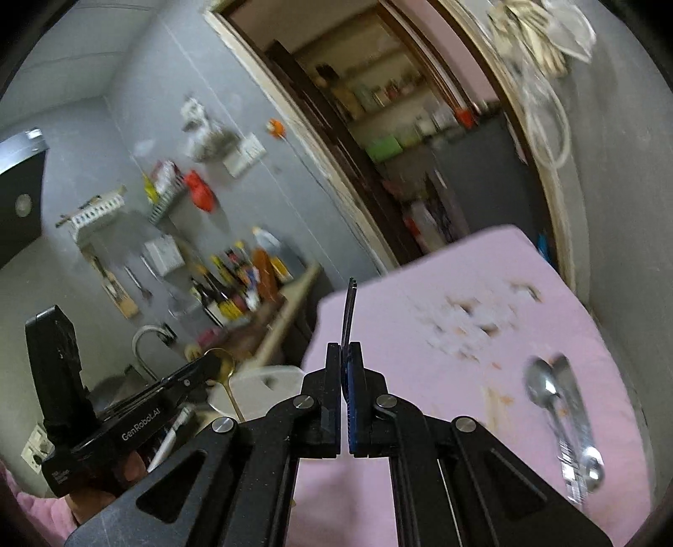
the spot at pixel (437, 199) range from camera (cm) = 166
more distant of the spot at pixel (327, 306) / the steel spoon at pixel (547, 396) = spot at pixel (327, 306)
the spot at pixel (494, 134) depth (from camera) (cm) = 87
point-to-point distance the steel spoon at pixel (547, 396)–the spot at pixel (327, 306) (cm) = 50
